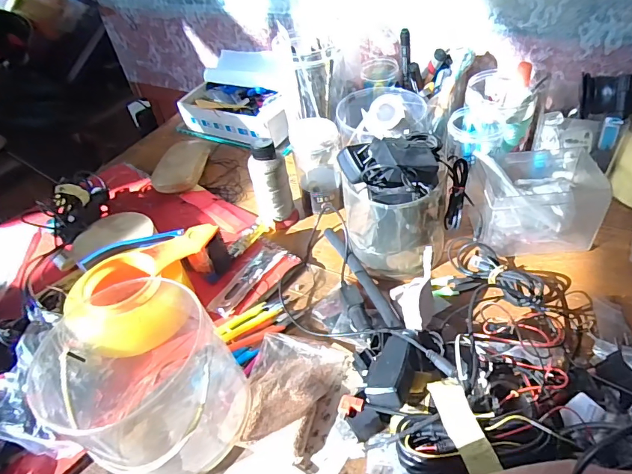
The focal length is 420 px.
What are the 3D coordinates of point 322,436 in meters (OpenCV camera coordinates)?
(0.007, 0.184, 0.393)

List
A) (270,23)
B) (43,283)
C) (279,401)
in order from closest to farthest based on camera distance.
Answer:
(279,401) < (43,283) < (270,23)

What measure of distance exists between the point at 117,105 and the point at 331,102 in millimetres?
1311

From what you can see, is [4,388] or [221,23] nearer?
[4,388]

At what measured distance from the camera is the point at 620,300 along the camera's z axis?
44.6 centimetres

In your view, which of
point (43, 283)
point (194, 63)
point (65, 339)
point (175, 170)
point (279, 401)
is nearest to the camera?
point (279, 401)

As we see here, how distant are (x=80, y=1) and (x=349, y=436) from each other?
1.72m

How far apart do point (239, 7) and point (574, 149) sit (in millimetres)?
620

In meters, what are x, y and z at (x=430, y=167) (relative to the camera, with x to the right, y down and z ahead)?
(0.117, -0.071, 0.424)

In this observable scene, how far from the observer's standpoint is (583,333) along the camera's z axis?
0.42 m

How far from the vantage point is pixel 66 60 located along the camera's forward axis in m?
1.46

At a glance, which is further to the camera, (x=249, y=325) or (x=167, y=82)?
(x=167, y=82)

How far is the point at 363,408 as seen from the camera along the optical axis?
369 mm

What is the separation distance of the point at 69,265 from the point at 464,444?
51.4 cm

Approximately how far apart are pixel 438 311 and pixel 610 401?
177mm

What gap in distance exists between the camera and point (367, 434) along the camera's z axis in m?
0.37

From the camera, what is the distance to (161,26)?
0.90m

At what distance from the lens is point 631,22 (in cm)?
51.7

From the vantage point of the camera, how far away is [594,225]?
0.48 m

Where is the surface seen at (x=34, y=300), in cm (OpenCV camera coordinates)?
(-30.0, 6.9, 48.5)

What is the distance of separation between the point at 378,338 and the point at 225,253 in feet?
0.71

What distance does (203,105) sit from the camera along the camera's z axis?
0.77 meters
